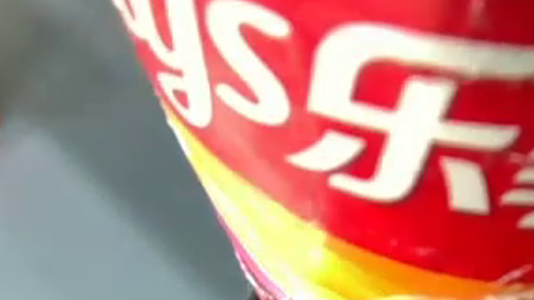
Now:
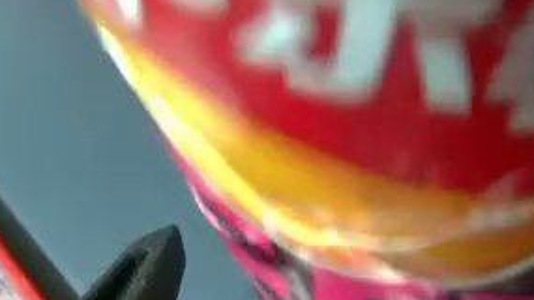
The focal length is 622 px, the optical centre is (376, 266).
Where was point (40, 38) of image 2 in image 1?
out of view
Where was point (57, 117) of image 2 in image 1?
out of view
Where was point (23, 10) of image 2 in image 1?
out of view
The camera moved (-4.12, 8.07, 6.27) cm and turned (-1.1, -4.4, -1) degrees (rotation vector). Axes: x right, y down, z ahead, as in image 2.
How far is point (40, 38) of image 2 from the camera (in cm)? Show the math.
Same point in image 1: out of view, so can't triangulate
Estimated depth ≈ 27.7 cm
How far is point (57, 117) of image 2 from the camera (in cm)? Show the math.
Same point in image 1: out of view, so can't triangulate
Estimated depth ≈ 25.5 cm
